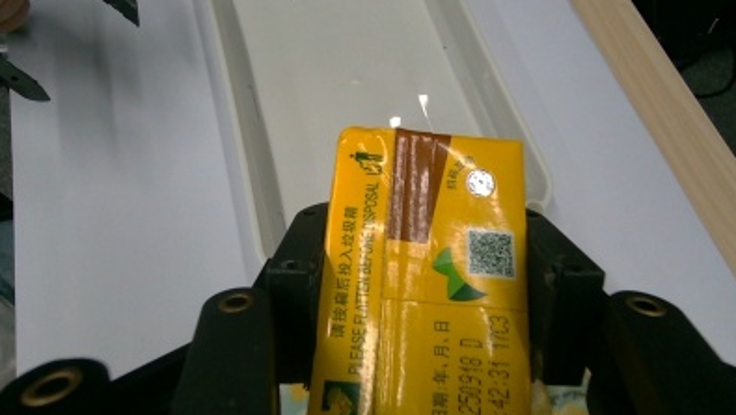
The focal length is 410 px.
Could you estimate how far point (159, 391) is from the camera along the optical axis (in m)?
0.064

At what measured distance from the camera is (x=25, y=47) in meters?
0.339

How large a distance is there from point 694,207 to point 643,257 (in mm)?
82

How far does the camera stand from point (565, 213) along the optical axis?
0.321 metres

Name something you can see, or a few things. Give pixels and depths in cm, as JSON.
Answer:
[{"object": "yellow drink carton", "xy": [420, 278], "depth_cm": 8.2}]

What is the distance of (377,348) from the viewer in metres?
0.078

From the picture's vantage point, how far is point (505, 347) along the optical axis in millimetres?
77

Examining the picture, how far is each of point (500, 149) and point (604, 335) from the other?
0.043 metres

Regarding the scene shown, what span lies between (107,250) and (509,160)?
0.966 ft

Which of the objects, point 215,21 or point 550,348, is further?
point 215,21

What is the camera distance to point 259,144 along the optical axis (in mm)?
316

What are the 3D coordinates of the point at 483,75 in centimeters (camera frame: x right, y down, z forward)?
(9.5, -10.9, 32.8)

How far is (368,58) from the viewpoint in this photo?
14.10 inches

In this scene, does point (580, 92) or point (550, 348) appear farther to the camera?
point (580, 92)

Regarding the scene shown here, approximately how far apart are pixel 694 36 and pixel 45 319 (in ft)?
6.042

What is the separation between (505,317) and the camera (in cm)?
7.9

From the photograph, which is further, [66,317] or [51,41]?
[51,41]

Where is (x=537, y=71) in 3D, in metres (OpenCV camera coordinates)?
(0.156, -0.125, 0.366)
